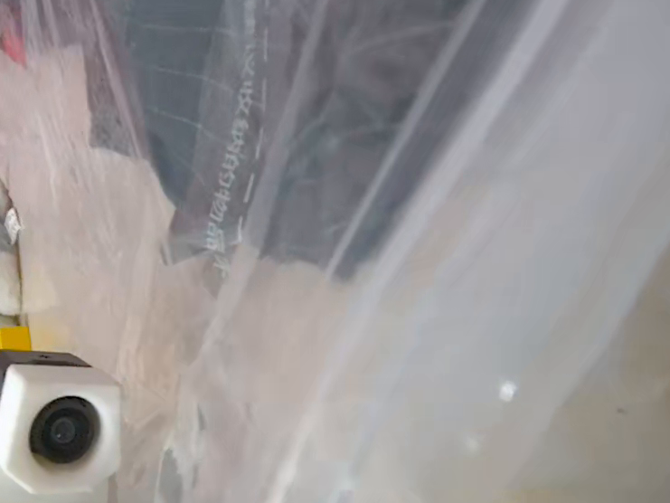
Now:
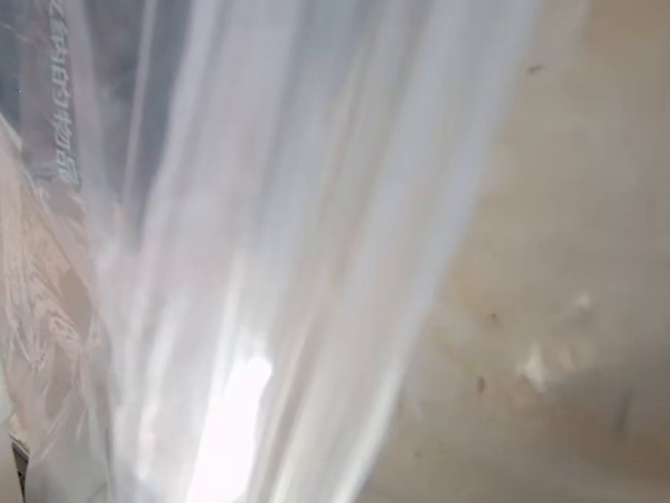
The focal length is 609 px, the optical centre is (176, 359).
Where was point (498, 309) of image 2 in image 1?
out of view
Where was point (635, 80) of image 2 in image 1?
out of view
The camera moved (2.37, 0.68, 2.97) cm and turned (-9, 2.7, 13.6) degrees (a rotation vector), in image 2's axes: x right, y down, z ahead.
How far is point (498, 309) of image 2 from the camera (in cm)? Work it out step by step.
In image 1: out of view, so can't triangulate
Depth: about 8.6 cm
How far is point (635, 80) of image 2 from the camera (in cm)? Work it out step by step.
In image 1: out of view, so can't triangulate
Depth: about 6.4 cm
